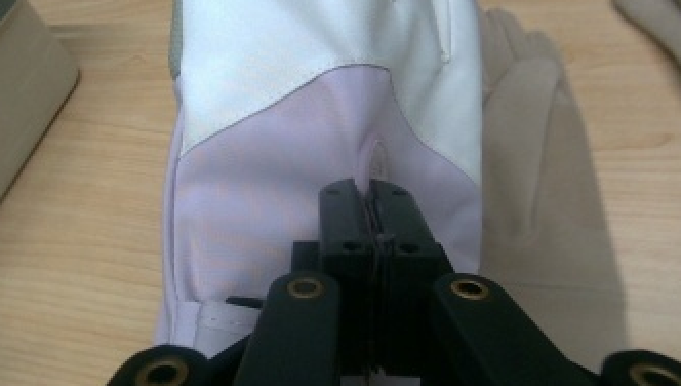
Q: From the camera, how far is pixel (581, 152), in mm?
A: 238 millimeters
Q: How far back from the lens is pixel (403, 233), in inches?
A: 3.3 inches
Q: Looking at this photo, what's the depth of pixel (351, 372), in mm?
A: 80 millimeters
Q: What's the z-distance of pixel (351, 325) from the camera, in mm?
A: 81 millimeters
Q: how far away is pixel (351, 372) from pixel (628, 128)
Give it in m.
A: 0.229 meters
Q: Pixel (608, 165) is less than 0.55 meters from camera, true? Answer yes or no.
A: yes
